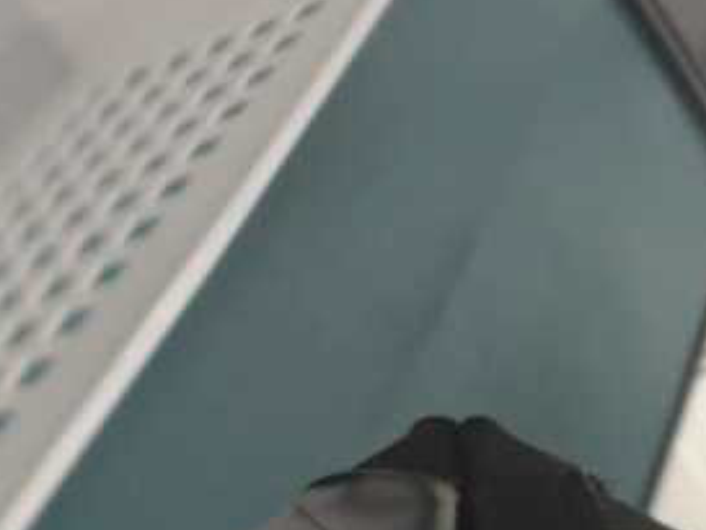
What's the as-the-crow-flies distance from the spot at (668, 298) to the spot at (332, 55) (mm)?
Approximately 358 mm.
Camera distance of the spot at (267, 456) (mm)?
Approximately 513 mm.
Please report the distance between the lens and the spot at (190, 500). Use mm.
Approximately 485 mm.
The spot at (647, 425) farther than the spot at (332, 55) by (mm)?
Approximately 281 mm.
